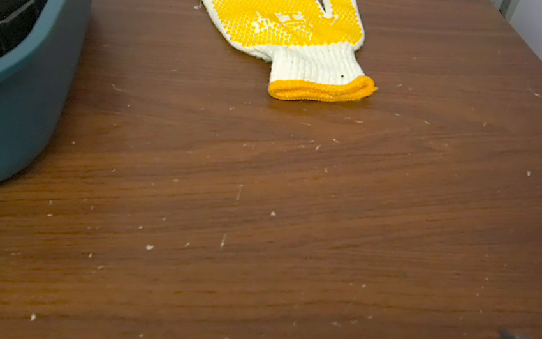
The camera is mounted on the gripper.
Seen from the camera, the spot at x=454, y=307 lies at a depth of 8.0 inches.
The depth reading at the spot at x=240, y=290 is 7.9 inches.
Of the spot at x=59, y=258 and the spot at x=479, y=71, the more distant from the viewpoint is the spot at x=479, y=71.
